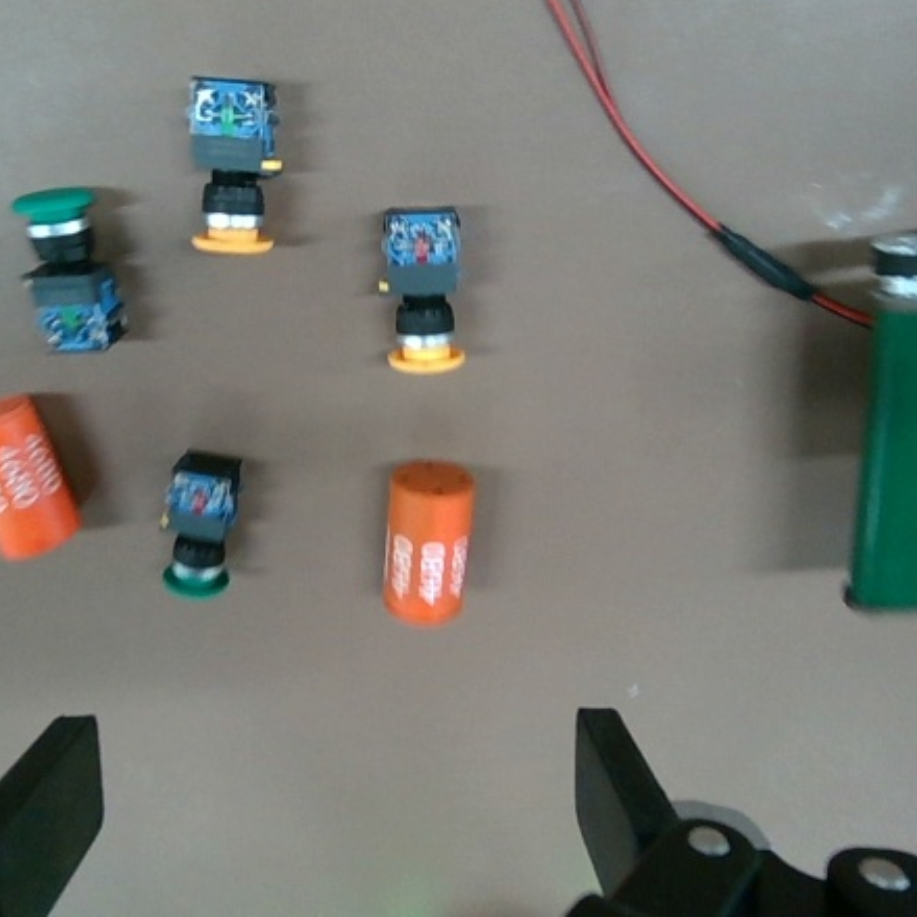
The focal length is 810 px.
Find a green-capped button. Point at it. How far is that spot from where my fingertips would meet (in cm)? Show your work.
Where the fingertips would meet: pixel (343, 731), depth ≈ 16.4 cm
Green-capped button: pixel (51, 207), depth ≈ 38.0 cm
Forward = object depth - fingertip depth = 38.0 - 16.4 = 21.6 cm
Right of the fingertips ≈ -15.2 cm
Down from the fingertips ≈ -16.6 cm
Straight-line distance = sqrt(forward^2 + right^2 + down^2) = sqrt(21.6^2 + (-15.2)^2 + (-16.6)^2) = 31.2 cm
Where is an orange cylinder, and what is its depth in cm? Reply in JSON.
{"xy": [1, 449], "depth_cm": 42.2}
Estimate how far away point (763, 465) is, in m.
0.439
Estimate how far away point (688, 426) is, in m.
0.433
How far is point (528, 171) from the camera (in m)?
0.389
